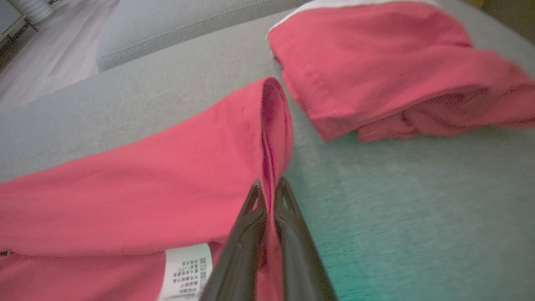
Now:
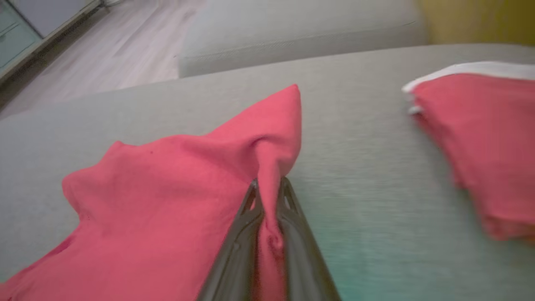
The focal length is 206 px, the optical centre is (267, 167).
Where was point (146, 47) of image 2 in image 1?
[81, 60]
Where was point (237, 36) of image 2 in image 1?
[148, 26]
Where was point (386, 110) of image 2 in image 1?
[260, 62]
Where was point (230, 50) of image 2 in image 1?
[143, 41]
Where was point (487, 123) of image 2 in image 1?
[302, 43]
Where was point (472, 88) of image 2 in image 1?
[305, 20]
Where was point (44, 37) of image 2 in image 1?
out of view
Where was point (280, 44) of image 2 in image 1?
[191, 27]
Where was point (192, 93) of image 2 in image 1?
[93, 84]
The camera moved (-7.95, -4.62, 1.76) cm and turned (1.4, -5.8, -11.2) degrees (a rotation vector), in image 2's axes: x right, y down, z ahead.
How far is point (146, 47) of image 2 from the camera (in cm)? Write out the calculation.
Same point in image 1: (81, 60)
Lens distortion: too large to triangulate
Estimated depth ≈ 136.2 cm
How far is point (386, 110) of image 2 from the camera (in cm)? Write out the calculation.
Same point in image 1: (260, 62)
Lens distortion: small
Without the rotation = (260, 62) rotated by (-1.4, 5.8, 11.2) degrees = (301, 70)
Disparity in x = 301 - 386 = -85 px
Pixels from centre = 301 - 267 = 34 px
Depth = (focal length × move right - pixels from centre × move ahead) / disparity = (206 × (-7.95) - 34 × 1.76) / (-85) = (-1637.7 - 59.84) / (-85) = -1697.54 / (-85) = 20.0 cm
